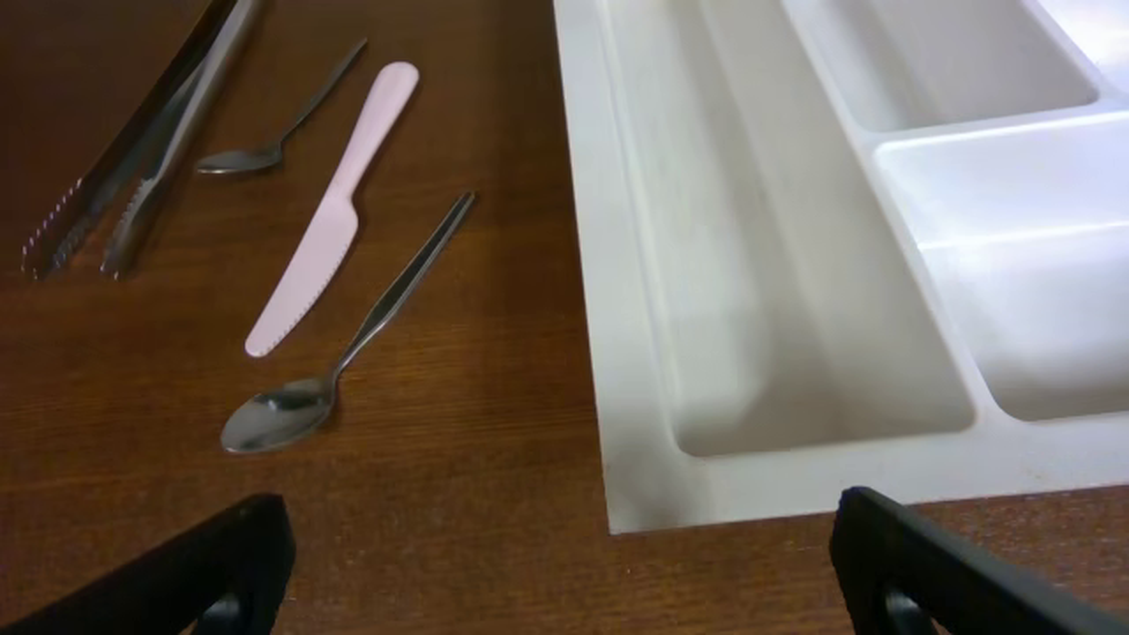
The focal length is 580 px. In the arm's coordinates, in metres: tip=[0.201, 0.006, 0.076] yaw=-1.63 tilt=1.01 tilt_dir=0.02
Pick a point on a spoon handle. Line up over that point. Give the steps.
Spoon handle: pixel (401, 288)
Spot straight below the gripper: (597, 585)
Gap right in the image ≈ -0.080 m
Gap up in the image ≈ 0.111 m
Image right, in the arm's axes = (cos(yaw), sin(yaw)) = (cos(-1.63), sin(-1.63)) = (-0.059, -0.998)
Image up, in the arm's axes = (-sin(yaw), cos(yaw)) = (0.998, -0.059)
Move = gap right × image right + gap up × image up = -0.080 × (-0.059, -0.998) + 0.111 × (0.998, -0.059) = (0.115, 0.073) m
Goal = tip + move = (0.201, 0.006) + (0.115, 0.073) = (0.316, 0.079) m
Distance to move = √(0.115² + 0.073²) = 0.136 m
Lined up before the move (within 0.02 m)? 0.136 ≥ 0.02, so no
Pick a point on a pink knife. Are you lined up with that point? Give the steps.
Pink knife: pixel (330, 230)
Spot straight below the gripper: (597, 585)
Gap right in the image ≈ -0.117 m
Gap up in the image ≈ 0.144 m
Image right, in the arm's axes = (cos(yaw), sin(yaw)) = (cos(-1.63), sin(-1.63)) = (-0.059, -0.998)
Image up, in the arm's axes = (-sin(yaw), cos(yaw)) = (0.998, -0.059)
Move = gap right × image right + gap up × image up = -0.117 × (-0.059, -0.998) + 0.144 × (0.998, -0.059) = (0.151, 0.108) m
Goal = tip + move = (0.201, 0.006) + (0.151, 0.108) = (0.352, 0.114) m
Distance to move = √(0.151² + 0.108²) = 0.186 m
Lined up (within 0.02 m)? 0.186 ≥ 0.02, so no
